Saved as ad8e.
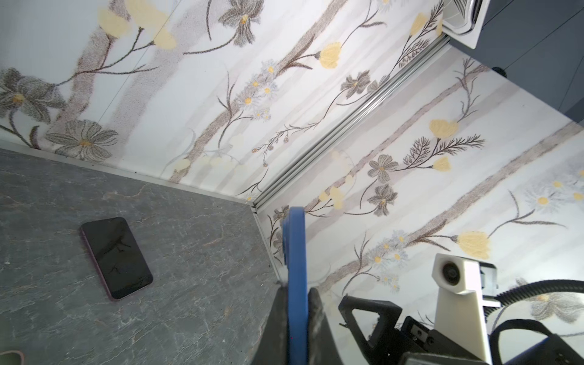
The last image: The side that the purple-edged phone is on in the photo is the left.
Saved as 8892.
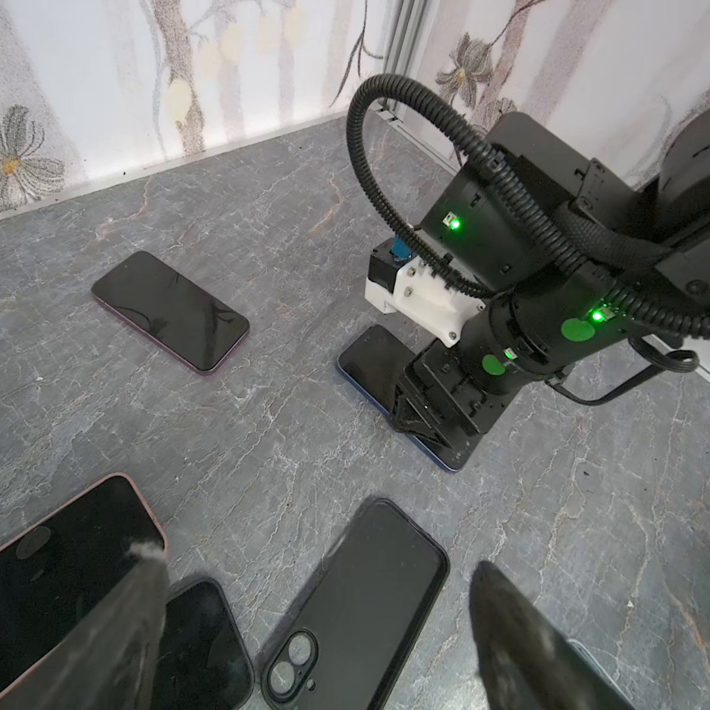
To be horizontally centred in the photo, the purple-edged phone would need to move right.
